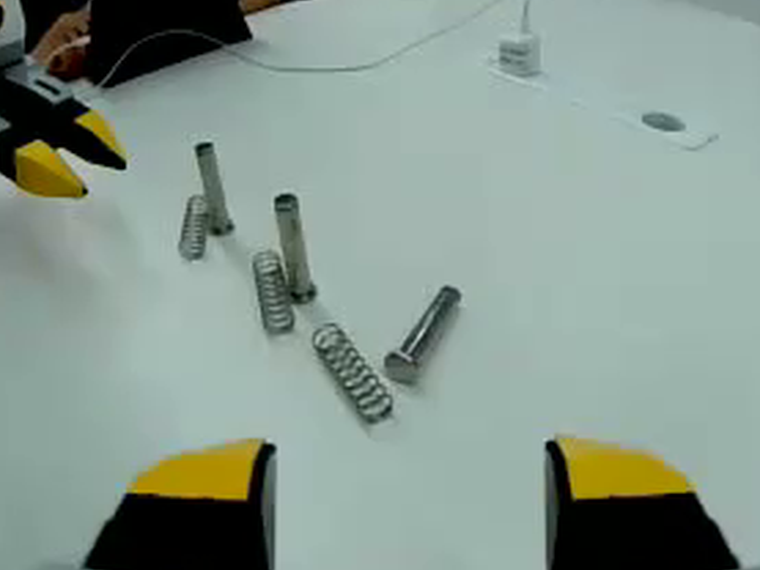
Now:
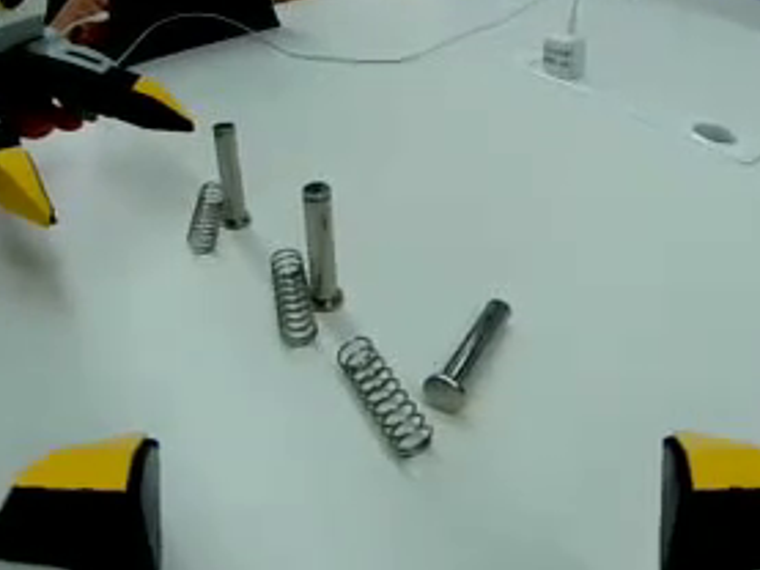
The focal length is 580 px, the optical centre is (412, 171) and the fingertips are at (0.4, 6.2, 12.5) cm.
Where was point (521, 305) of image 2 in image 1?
[470, 290]
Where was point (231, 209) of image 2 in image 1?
[216, 219]
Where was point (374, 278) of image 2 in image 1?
[344, 269]
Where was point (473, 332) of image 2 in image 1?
[427, 315]
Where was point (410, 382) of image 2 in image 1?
[373, 359]
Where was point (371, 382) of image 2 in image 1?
[341, 361]
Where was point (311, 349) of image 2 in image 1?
[290, 335]
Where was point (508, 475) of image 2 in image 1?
[461, 440]
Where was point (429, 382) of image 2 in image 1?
[389, 358]
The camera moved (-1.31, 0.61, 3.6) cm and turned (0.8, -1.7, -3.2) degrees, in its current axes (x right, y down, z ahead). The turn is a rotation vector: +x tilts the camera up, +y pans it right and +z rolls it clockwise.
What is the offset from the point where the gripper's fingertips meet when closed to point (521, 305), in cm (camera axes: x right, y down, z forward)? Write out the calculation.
Match in image 1: (470, 290)
Lens distortion: small
With the camera's turn undone = (470, 290) rotated by (-0.8, 1.7, 3.2) degrees = (481, 302)
Shift in x = 481 − 521 = -40 px
Pixels from centre = 481 − 412 = 69 px
Depth = (focal length × move right − pixels from centre × move ahead) ÷ shift = (580 × (-1.31) − 69 × 3.6) ÷ (-40) = (-759.8 − 248.4) ÷ (-40) = -1008.2 ÷ (-40) = 25.2 cm
Right of the camera ≈ 4.9 cm
Down from the camera ≈ 6.0 cm
From the fingertips = (right, down, depth) − fingertips = (4.9, 6.0, 25.2) − (0.4, 6.2, 12.5) = (4.5, -0.2, 12.7) cm
Would the fingertips close on that exact spot? no
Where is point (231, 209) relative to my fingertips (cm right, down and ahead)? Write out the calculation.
Match in image 1: (216, 219)
Lens distortion: small
With the camera's turn undone = (216, 219) rotated by (-0.8, 1.7, 3.2) degrees = (232, 216)
Shift in y = 216 − 209 = 7 px, too small to triangulate
Estimated depth ≈ 30.3 cm
Right of the camera ≈ -9.8 cm
Down from the camera ≈ 2.1 cm
From the fingertips = (right, down, depth) − fingertips = (-9.8, 2.1, 30.3) − (0.4, 6.2, 12.5) = (-10.2, -4.1, 17.8) cm
Would the fingertips close on that exact spot? no
